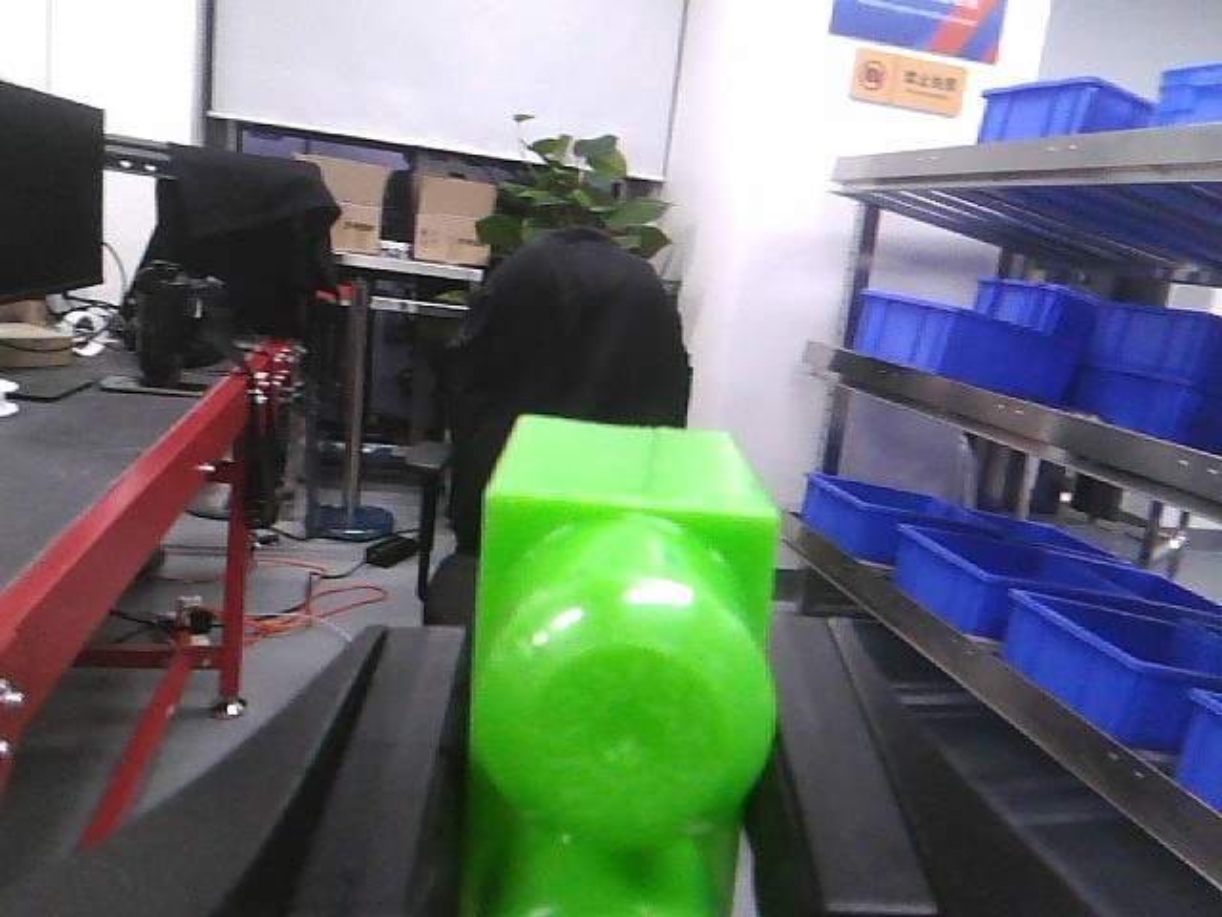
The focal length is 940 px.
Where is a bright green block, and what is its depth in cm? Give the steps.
Position in the image: (621, 575)
Edges: (473, 665), (772, 679)
Span in the image = √((772 - 473)² + (679 - 665)²) = 299 px
Actual span ≈ 2.7 cm
Depth = focal length · actual span / span in the image = 940 · 2.7 / 299 = 8.5 cm
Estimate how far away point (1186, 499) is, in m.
1.602
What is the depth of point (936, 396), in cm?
221.4
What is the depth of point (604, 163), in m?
3.257
